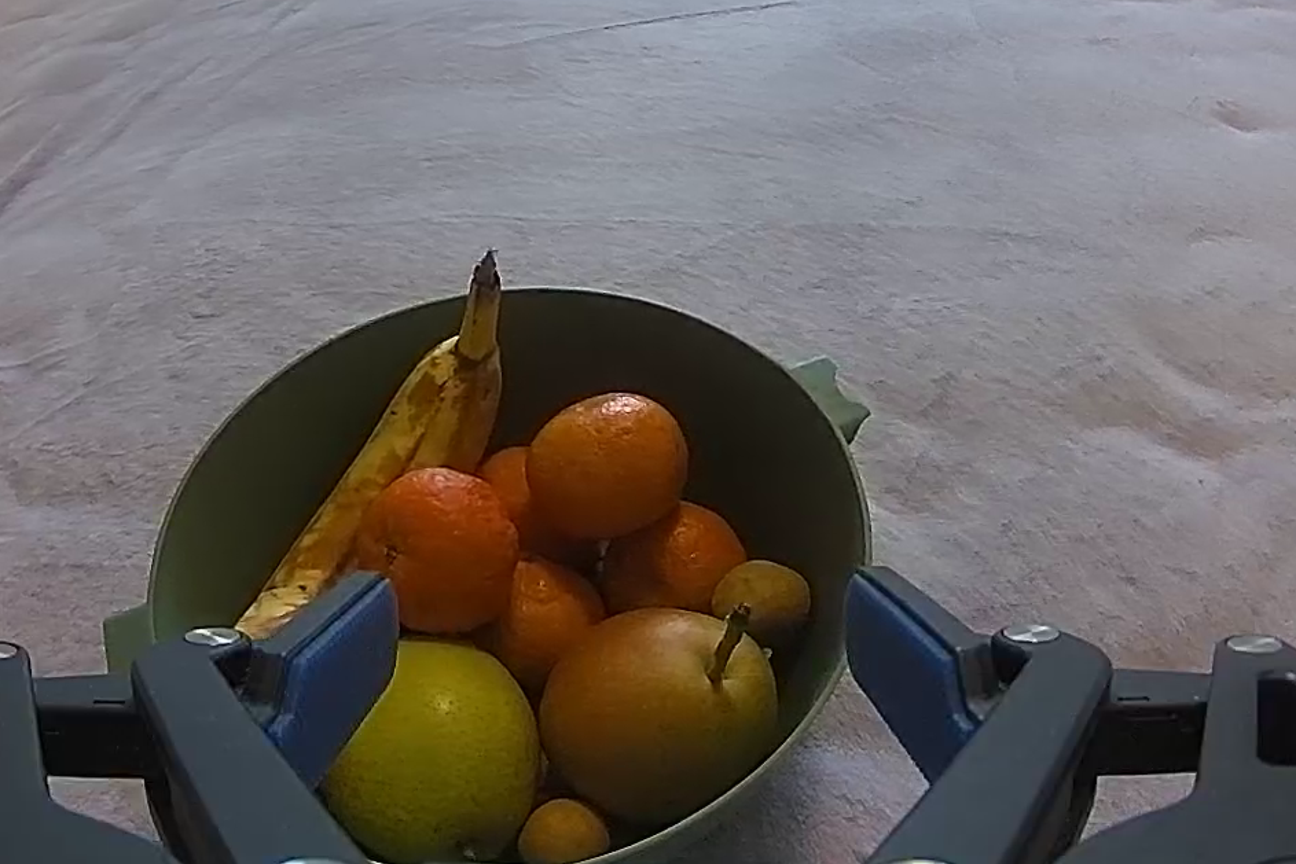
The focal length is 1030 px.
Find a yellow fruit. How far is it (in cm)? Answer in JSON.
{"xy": [434, 775], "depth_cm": 23.9}
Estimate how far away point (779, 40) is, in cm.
67.4
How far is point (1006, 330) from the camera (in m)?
0.42
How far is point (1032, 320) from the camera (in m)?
0.43
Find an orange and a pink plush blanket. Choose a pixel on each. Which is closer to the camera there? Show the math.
Orange: at (434, 533), depth: about 27.0 cm
Pink plush blanket: at (1214, 242), depth: about 46.0 cm
Depths: 27.0 < 46.0
Closer to the camera: orange
